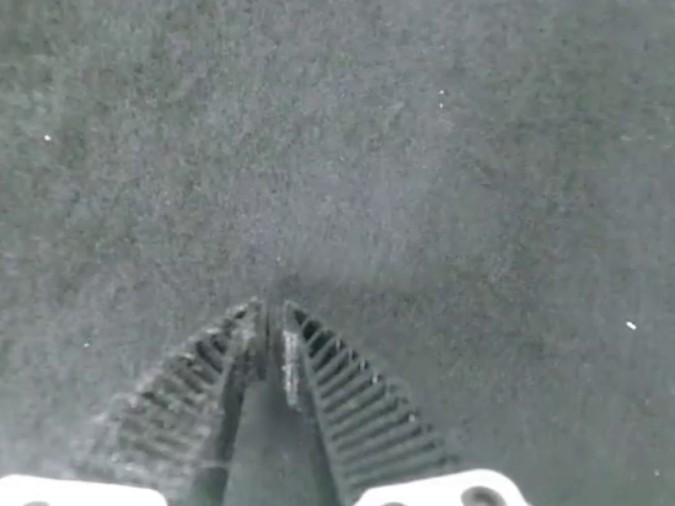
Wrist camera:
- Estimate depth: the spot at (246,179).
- Roughly 13.6 centimetres.
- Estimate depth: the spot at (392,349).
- Roughly 14.2 centimetres.
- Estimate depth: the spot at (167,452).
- Roughly 8.2 centimetres.
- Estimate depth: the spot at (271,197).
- Roughly 13.7 centimetres.
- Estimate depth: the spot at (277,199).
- Roughly 13.7 centimetres.
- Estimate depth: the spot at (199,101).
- Roughly 13.4 centimetres.
